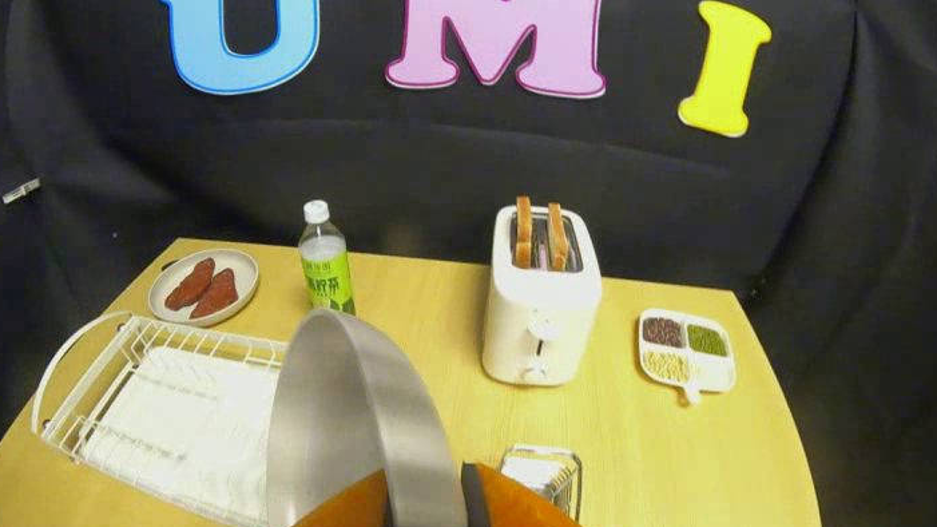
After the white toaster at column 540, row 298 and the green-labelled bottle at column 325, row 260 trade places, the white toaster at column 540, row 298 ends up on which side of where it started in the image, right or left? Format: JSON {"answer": "left"}
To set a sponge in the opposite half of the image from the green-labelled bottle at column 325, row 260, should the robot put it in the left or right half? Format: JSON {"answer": "right"}
